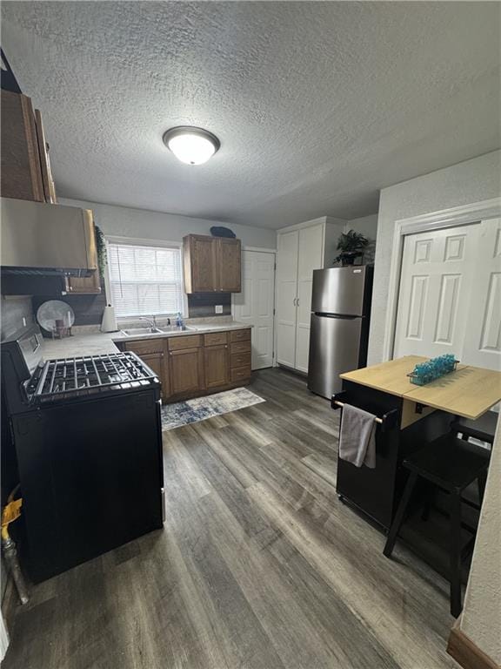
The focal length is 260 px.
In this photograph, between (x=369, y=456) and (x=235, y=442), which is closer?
(x=369, y=456)

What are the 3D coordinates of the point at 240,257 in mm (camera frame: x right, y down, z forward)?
(-156, -1201, 4078)

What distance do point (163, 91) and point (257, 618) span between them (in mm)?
2642

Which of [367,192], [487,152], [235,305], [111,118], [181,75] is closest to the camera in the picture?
[181,75]

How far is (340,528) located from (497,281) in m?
2.19

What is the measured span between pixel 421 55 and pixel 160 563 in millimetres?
2811

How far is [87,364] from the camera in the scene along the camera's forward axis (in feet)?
5.80

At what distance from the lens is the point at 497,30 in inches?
42.0

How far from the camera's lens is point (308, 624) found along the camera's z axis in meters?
1.17

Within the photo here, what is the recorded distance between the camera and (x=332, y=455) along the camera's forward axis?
236 centimetres

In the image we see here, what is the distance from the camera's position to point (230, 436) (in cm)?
266

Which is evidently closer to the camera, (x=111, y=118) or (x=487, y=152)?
(x=111, y=118)

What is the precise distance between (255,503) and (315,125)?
2559 millimetres

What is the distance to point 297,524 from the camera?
1669 millimetres

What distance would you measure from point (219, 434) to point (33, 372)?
1.71 m

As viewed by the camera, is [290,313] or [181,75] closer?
[181,75]

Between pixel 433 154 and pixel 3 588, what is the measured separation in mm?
3715

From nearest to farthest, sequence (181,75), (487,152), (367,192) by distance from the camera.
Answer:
(181,75) < (487,152) < (367,192)

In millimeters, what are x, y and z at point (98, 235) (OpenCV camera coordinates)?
(-1683, -1095, 2898)

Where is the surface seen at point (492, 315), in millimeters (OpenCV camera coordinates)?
(1966, -152, 2121)

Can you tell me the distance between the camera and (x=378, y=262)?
9.42ft

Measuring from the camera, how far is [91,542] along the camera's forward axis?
1.43m

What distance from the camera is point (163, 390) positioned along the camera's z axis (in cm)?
327
